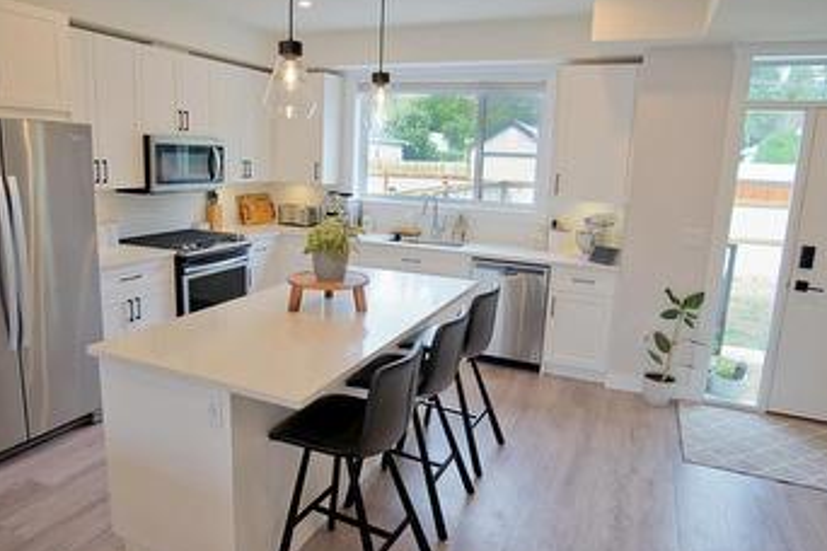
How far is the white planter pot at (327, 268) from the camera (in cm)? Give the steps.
Edges: (312, 266), (347, 266)
True span: about 16.6 cm
Apparent span = 347 - 312 = 35 px
Focal length: about 560 px
Distance = focal length * true span / apparent span = 560 * 16.6 / 35 = 265.6 cm
